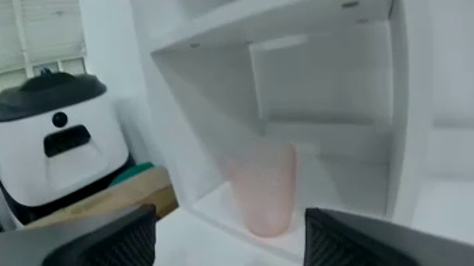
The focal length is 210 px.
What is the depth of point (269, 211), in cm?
21.7
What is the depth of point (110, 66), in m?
0.985
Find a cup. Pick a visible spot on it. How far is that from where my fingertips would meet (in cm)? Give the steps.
Where the fingertips would meet: at (213, 210), depth ≈ 10.7 cm
Cup: at (263, 189), depth ≈ 21.5 cm
Ahead = object depth − fingertip depth = 21.5 − 10.7 = 10.8 cm
Right of the fingertips ≈ 4.8 cm
Down from the fingertips ≈ 3.1 cm
Distance = √(ahead² + right² + down²) = √(10.8² + 4.8² + 3.1²) = 12.2 cm
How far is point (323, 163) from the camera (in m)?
0.351
